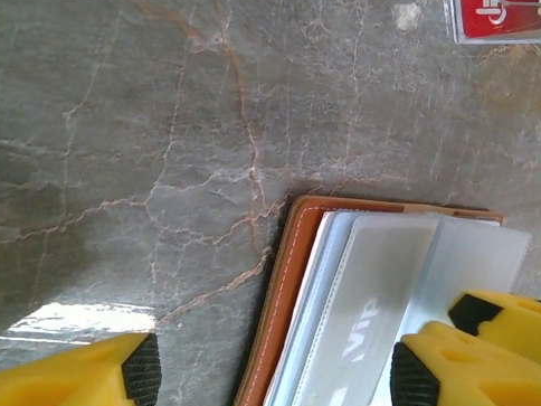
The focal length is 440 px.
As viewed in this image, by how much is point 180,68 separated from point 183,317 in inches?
2.70

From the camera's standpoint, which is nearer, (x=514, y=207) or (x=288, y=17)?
(x=288, y=17)

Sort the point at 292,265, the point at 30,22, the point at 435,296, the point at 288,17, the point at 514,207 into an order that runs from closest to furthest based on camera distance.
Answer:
the point at 30,22 → the point at 288,17 → the point at 292,265 → the point at 435,296 → the point at 514,207

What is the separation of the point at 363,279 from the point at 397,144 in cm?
5.0

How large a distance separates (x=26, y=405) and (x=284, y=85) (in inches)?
3.61

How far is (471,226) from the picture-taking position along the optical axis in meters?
0.194

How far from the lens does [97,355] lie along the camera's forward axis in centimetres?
8.0

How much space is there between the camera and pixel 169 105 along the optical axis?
10.1 centimetres

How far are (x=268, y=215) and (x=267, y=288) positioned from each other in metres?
0.026

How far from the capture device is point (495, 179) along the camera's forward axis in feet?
0.737

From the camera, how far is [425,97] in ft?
0.532

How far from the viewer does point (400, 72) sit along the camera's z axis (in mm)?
148

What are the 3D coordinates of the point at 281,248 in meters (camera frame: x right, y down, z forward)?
(0.003, 0.014, 0.136)

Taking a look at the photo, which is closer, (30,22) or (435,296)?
(30,22)

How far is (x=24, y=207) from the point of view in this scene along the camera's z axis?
0.292 feet

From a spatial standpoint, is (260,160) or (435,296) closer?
(260,160)

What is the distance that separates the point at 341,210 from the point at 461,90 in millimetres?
80

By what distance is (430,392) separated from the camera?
0.247ft

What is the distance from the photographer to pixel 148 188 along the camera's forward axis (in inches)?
4.13

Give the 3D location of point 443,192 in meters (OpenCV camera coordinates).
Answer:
(0.077, -0.005, 0.196)

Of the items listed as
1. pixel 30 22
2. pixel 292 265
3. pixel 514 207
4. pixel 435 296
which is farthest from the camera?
pixel 514 207

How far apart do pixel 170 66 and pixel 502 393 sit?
0.090 m

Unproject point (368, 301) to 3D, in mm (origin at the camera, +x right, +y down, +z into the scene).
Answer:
(36, 36, 164)
